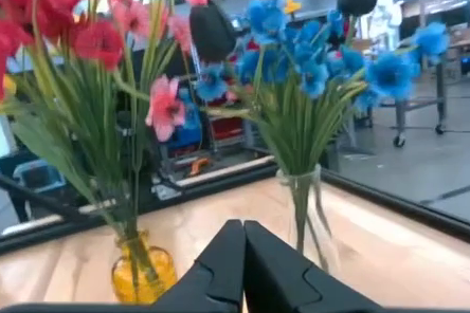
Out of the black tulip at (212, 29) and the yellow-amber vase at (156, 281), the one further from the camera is the yellow-amber vase.
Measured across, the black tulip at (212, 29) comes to 3.1 centimeters.
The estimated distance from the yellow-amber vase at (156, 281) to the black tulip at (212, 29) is 22.8 centimeters.
